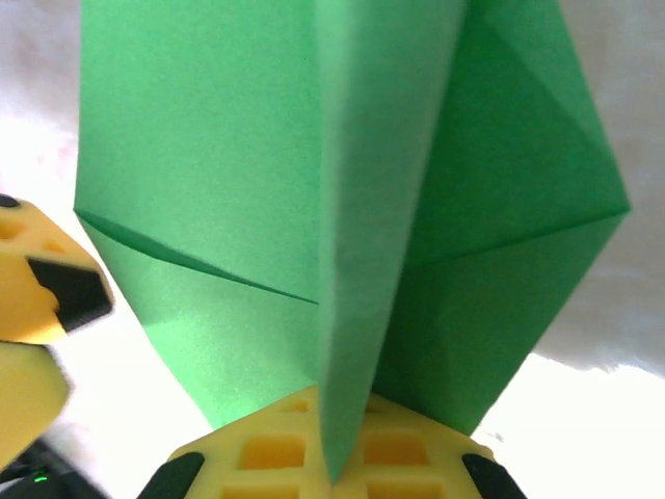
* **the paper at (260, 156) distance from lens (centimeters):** 7.9
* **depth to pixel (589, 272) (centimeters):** 9.1
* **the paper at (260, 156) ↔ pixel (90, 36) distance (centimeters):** 3.8
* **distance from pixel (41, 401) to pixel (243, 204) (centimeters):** 5.4
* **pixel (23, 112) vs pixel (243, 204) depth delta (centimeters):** 14.0
